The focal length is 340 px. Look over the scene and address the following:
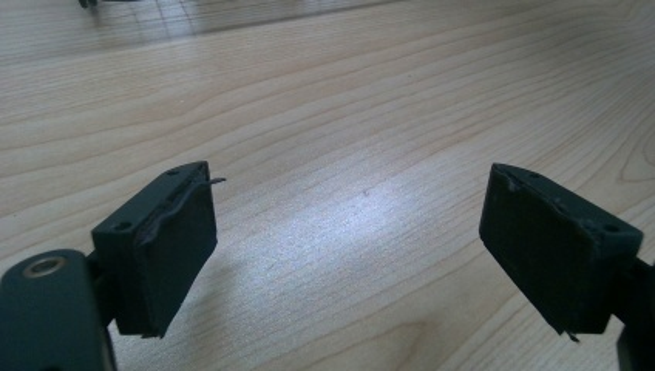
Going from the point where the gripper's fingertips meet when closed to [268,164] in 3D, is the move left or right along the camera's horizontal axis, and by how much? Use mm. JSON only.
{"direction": "left", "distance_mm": 35}

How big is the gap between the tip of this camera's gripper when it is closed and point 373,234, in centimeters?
2.6

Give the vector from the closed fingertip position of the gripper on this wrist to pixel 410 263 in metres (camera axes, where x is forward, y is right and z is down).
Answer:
(0.017, 0.023, 0.023)

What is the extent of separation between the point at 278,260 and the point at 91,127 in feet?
0.319

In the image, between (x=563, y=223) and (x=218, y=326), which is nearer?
(x=563, y=223)

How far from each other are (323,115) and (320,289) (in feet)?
0.276

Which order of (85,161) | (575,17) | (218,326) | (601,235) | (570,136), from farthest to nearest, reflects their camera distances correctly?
(575,17) > (570,136) > (85,161) > (218,326) > (601,235)

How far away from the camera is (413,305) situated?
122 millimetres

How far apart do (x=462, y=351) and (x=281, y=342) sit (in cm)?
6.3

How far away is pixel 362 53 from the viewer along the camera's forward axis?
193 millimetres

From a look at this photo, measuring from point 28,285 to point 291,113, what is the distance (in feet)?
0.393

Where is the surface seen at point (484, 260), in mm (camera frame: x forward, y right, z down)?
(137, 64, 30)

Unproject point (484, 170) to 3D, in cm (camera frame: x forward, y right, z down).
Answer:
(16.2, 7.6, -0.7)

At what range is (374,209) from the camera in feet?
0.462

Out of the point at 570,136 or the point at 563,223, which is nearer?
the point at 563,223

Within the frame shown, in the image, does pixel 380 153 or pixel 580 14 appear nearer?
pixel 380 153

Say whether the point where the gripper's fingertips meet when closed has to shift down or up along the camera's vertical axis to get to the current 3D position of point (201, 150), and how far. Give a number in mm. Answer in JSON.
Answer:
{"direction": "up", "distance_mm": 22}

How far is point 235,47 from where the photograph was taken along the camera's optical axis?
17.9 centimetres

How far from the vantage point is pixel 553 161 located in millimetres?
173

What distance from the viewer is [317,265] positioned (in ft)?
0.408

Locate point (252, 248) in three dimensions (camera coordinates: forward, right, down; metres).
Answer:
(0.124, -0.028, 0.023)

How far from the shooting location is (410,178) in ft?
0.500

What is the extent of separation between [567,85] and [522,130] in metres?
0.064

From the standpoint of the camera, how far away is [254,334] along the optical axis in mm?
109

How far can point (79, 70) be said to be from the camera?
15.3 cm

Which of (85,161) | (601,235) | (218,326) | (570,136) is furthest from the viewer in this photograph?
(570,136)
